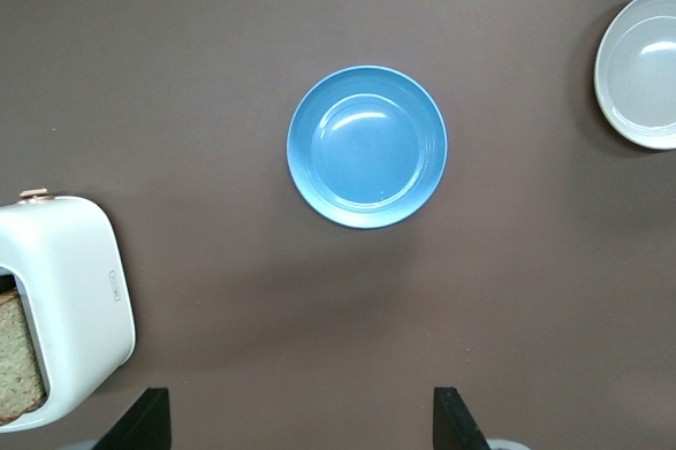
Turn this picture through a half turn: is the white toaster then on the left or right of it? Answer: Right.
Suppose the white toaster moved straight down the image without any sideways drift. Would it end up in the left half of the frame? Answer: Yes.
